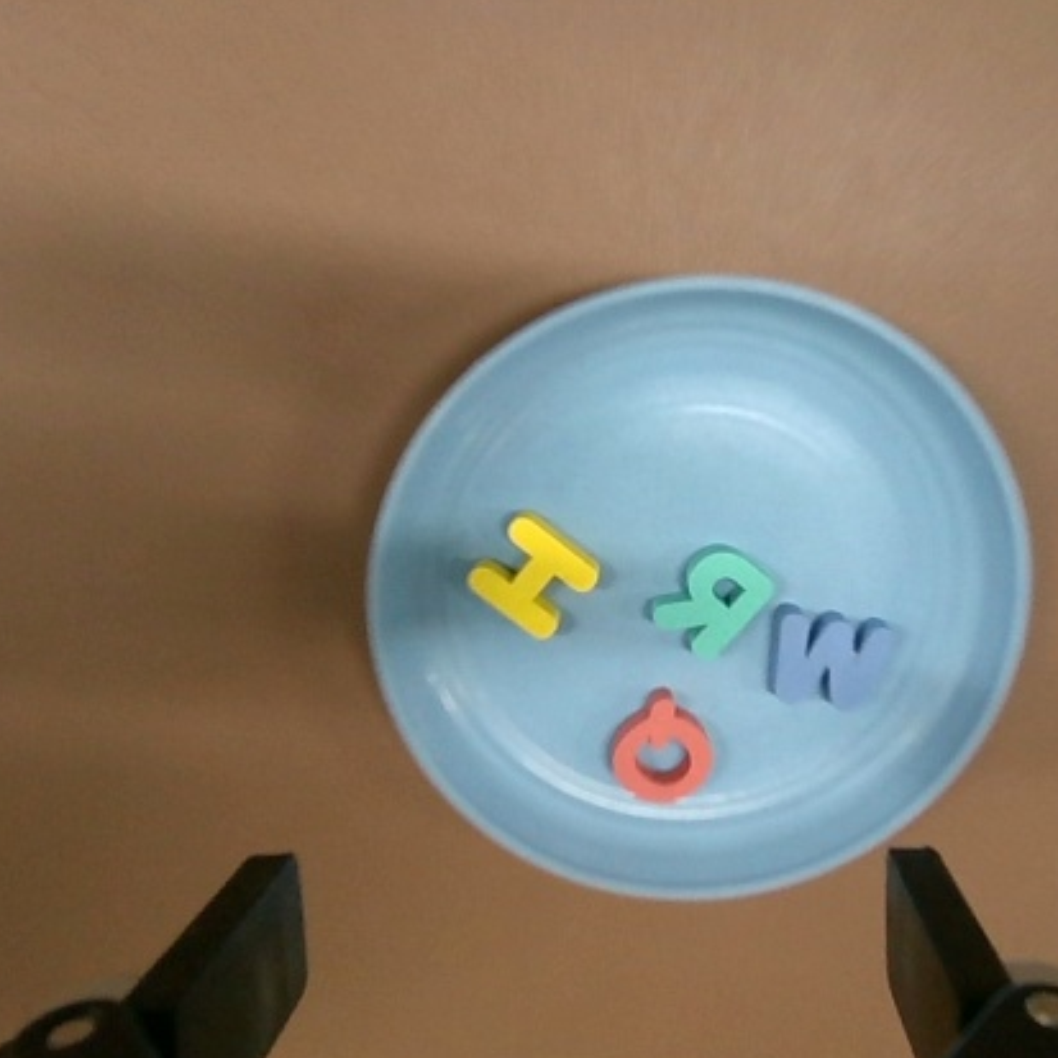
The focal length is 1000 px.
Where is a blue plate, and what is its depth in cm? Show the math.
Pixel: (675, 418)
Endpoints: (370, 587), (1028, 587)
Size in the image = 1028 - 370 = 658 px
Real size ≈ 19.7 cm
Distance from the camera = focal length * real size / size in the image = 1000 * 19.7 / 658 = 29.9 cm
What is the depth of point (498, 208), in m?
0.284
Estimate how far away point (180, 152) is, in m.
0.273
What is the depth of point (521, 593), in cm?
30.3
